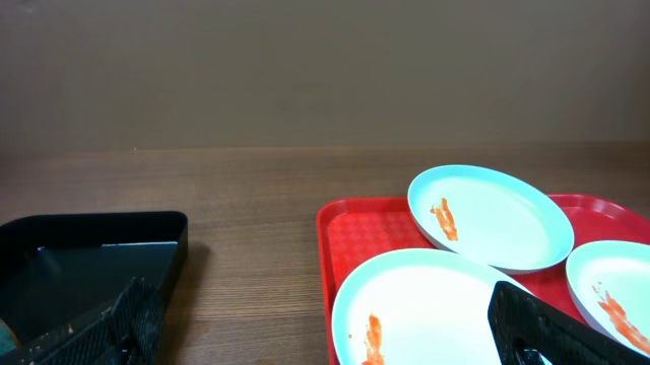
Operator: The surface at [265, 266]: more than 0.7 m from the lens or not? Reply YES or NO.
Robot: NO
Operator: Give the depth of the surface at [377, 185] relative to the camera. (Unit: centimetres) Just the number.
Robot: 49.5
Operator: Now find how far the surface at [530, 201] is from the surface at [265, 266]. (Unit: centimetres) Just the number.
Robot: 34.0
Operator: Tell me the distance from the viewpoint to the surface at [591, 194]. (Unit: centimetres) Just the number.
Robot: 48.7
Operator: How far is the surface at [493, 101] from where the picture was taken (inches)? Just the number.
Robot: 23.6
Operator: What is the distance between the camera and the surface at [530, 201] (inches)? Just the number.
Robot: 16.5
